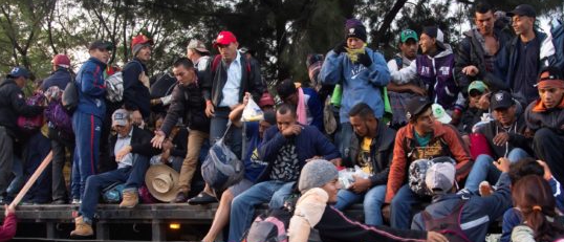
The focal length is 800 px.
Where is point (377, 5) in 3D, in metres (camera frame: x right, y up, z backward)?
(1.59, 1.91, -13.31)

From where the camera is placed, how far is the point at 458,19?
529 inches

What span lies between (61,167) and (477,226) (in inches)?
210

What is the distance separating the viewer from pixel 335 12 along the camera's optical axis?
1173 cm

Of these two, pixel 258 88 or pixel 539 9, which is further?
pixel 539 9

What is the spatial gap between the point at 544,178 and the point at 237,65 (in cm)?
435

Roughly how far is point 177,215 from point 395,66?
2.73 m

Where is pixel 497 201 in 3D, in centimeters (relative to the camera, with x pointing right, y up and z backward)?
(135, -51, -497)

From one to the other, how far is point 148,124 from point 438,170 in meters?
4.41

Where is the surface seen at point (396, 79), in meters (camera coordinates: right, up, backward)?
(1.13, 0.41, -7.89)

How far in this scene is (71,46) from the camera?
21.3 m

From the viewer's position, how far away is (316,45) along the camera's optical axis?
460 inches

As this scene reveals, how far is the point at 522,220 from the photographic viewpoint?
4.39 meters

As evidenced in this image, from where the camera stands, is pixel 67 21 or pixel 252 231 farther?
pixel 67 21

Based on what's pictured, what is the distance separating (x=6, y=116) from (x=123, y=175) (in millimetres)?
2162

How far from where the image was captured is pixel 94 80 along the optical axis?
8308 millimetres

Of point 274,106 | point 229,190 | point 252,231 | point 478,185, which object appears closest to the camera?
point 252,231

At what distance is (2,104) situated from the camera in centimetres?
924

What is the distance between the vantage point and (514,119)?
6.06m

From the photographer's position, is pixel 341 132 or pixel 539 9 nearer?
pixel 341 132

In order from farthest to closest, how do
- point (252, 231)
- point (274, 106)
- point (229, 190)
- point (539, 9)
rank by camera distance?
point (539, 9)
point (274, 106)
point (229, 190)
point (252, 231)

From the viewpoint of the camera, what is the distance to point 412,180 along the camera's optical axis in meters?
5.58

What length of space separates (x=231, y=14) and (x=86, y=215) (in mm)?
6624
